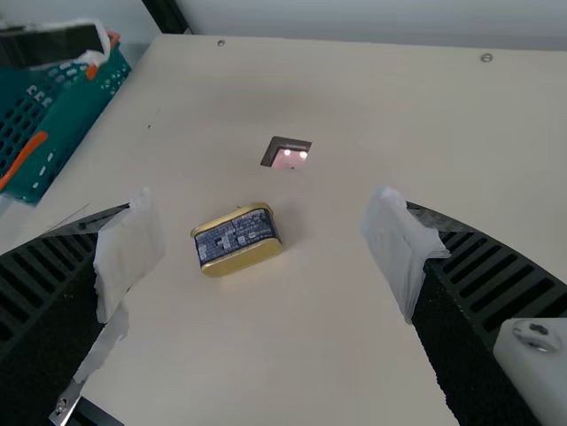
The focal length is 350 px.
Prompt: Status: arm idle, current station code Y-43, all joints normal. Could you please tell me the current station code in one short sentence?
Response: The current station code is Y-43.

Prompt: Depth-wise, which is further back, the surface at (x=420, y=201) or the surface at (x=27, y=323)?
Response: the surface at (x=420, y=201)

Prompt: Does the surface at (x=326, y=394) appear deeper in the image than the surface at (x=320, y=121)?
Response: no

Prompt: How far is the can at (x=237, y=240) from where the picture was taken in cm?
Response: roughly 38.9 centimetres

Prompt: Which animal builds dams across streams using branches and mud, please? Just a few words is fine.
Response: The beaver

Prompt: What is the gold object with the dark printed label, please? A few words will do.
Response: A small tin can

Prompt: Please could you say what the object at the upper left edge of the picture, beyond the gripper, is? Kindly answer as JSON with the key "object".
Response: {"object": "teal plastic basket"}

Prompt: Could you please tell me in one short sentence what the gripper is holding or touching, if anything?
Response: The gripper isn't holding anything.

